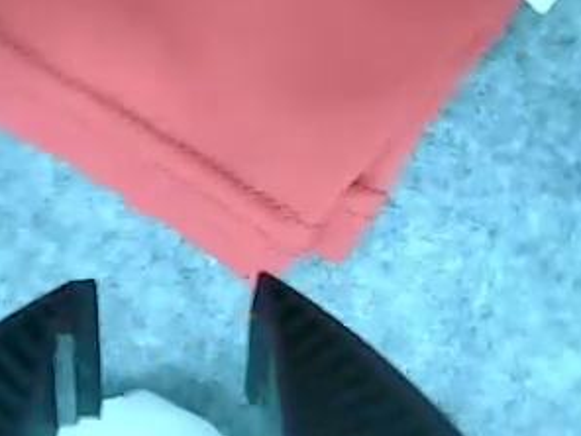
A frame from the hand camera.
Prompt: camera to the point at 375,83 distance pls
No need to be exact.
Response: 0.19 m

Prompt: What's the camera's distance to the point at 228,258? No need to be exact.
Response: 0.20 m

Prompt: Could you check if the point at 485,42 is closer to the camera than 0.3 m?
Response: yes

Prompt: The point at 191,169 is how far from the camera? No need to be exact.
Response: 0.19 m

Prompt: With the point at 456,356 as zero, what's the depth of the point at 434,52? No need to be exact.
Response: -0.03 m

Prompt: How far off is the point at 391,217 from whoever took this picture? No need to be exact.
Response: 0.20 m

